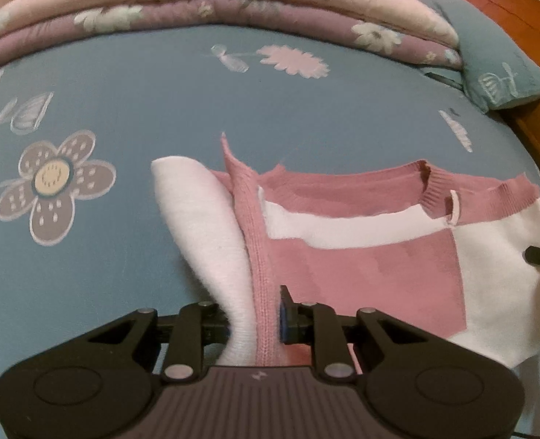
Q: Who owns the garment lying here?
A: The photo doesn't show who owns it.
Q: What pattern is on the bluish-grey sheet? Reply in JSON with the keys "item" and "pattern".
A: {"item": "bluish-grey sheet", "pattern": "flowers"}
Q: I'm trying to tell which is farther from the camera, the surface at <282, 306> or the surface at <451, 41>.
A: the surface at <451, 41>
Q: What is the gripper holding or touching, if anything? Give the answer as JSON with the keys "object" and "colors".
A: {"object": "a piece of fabric, seemingly part of a garment", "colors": ["pink", "white"]}
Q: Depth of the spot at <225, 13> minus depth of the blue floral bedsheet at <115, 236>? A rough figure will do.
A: 0.29 meters
